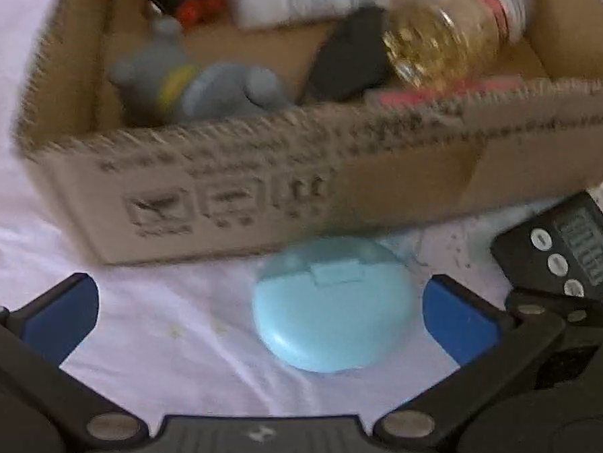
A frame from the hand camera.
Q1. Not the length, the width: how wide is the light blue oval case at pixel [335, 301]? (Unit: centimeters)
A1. 6.0 cm or so.

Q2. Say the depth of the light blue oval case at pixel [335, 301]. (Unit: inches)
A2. It's roughly 6.5 in from the lens.

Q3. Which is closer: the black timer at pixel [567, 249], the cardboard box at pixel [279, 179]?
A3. I'd say the cardboard box.

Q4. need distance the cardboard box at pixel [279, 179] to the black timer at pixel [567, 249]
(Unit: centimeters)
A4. Close to 13.9 cm.

